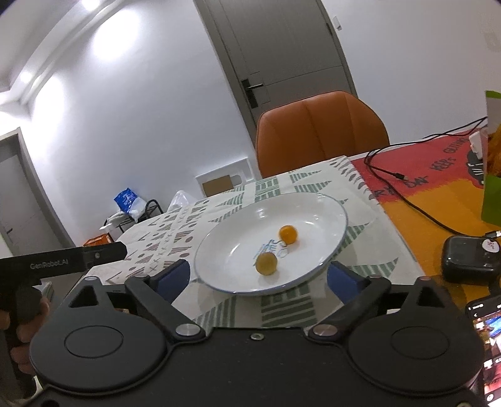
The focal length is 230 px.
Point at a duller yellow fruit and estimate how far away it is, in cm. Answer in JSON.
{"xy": [266, 264], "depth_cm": 27.1}
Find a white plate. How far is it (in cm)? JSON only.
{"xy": [319, 216], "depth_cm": 32.0}
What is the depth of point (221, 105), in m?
1.630
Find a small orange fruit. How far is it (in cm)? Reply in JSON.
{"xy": [288, 234], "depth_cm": 31.5}
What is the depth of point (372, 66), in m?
1.071
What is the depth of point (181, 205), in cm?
177.2
